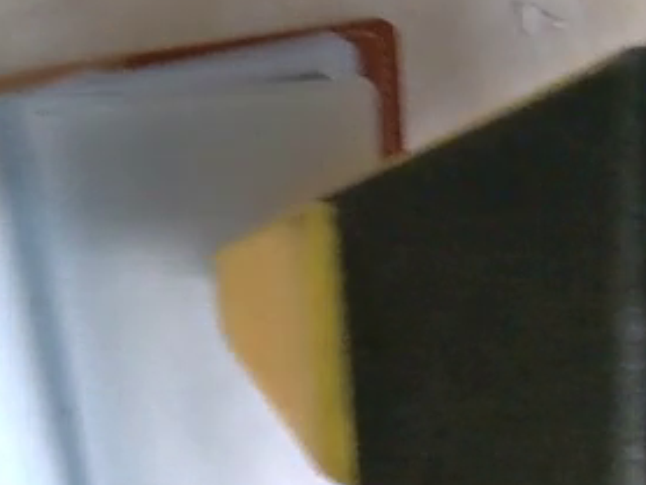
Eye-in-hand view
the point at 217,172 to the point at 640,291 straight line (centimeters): 9
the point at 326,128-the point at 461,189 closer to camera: point at 461,189
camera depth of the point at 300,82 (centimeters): 18
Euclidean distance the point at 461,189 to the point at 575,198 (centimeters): 1
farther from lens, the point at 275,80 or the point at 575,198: point at 275,80
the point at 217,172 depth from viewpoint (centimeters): 17
